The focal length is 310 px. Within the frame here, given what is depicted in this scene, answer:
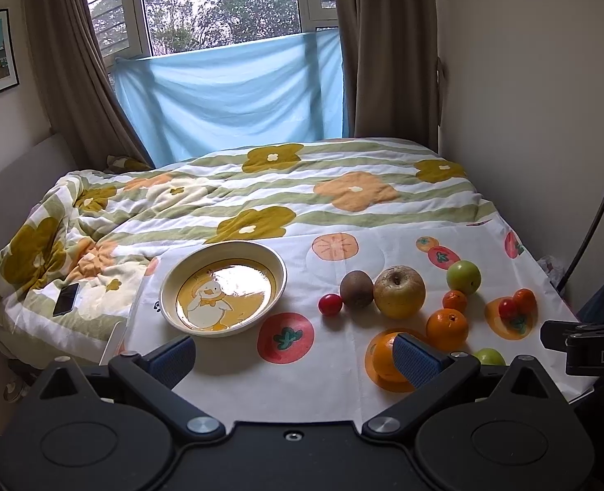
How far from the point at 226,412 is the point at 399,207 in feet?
2.742

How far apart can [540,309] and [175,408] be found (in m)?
0.490

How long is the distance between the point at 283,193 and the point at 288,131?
2.587 ft

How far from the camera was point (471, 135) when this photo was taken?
1207mm

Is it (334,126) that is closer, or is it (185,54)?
(185,54)

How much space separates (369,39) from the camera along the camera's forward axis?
1.244 meters

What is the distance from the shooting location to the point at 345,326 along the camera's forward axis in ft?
1.326

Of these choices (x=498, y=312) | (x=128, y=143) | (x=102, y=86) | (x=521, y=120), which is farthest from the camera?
(x=128, y=143)

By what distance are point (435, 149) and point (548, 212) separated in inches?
34.02

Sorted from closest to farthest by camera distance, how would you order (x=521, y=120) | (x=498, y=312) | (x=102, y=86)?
1. (x=498, y=312)
2. (x=521, y=120)
3. (x=102, y=86)

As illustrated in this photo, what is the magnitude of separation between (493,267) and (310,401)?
1.267 feet

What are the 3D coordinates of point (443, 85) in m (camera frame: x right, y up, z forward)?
(0.736, 0.844, 1.318)

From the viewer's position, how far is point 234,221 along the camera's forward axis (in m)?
0.974

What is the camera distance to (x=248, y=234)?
899mm

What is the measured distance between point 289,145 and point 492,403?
4.683 ft

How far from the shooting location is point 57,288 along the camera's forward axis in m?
0.772

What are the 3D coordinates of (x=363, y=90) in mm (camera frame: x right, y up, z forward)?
(319, 807, 1431)

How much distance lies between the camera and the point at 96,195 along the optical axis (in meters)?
1.172

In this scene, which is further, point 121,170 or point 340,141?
point 121,170

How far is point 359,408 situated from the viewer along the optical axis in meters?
0.308

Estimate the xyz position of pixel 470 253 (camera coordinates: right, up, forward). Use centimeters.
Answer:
(30.6, -1.1, 49.9)

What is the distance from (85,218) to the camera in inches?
39.54

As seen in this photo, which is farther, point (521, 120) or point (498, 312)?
point (521, 120)
